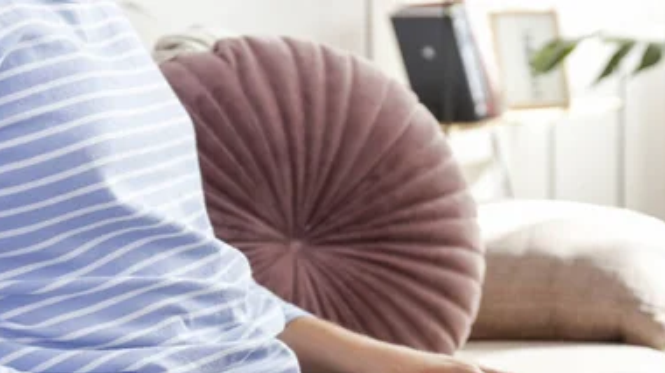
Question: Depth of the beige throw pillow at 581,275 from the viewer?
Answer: 2.16 m

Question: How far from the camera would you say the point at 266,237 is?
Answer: 1.89 m

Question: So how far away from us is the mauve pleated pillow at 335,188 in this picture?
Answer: 1.91 m

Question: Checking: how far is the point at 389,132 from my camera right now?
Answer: 1.94 m

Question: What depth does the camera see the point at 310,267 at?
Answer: 1.90 m

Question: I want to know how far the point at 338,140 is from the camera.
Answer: 1.91 m

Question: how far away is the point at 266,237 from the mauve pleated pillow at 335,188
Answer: 0.08 m

